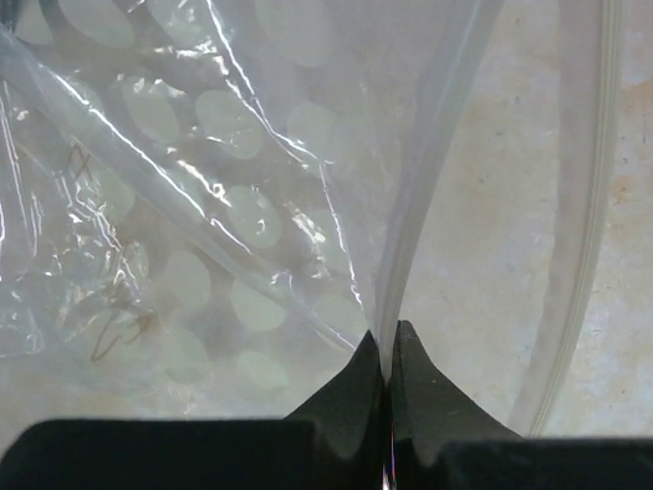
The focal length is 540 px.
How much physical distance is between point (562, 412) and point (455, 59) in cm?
20.5

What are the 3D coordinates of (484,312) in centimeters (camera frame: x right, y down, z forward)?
(8.8, 3.7, 28.8)

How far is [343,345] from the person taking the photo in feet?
0.959

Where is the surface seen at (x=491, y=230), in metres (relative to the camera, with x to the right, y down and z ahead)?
(0.089, -0.008, 0.282)

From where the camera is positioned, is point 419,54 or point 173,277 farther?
point 173,277

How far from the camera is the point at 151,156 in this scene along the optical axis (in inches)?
11.10

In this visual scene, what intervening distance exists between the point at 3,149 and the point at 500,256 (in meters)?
0.258

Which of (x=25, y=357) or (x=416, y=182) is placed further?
(x=25, y=357)

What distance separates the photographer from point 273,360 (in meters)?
0.299

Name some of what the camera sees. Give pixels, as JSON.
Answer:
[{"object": "clear zip-top bag", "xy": [166, 214]}]

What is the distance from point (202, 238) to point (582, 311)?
8.26 inches

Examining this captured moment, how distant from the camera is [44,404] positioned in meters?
0.313

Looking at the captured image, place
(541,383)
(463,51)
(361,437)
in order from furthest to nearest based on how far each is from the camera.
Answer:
(541,383) > (463,51) > (361,437)

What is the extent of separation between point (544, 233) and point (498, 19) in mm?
113

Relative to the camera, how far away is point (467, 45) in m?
0.270

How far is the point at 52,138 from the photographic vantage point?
0.282 m

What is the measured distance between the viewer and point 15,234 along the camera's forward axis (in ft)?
0.963

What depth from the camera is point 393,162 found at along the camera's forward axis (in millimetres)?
279
